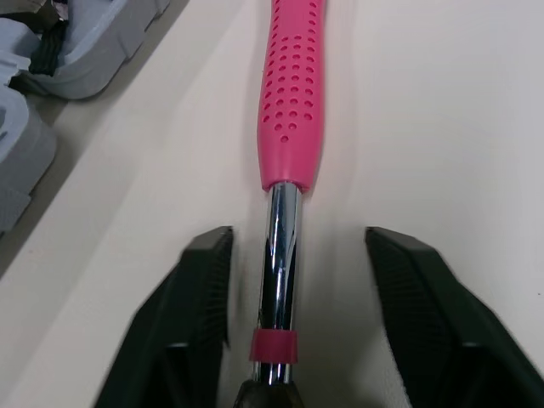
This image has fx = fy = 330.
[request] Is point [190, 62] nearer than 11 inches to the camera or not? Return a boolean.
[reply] True
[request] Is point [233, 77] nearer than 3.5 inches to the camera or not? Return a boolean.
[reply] False
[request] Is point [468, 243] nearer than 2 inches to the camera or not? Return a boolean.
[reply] False
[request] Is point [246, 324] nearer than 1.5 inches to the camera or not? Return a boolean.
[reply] False
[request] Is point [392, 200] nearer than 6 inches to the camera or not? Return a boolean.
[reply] True
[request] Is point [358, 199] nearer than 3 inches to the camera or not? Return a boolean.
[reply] False
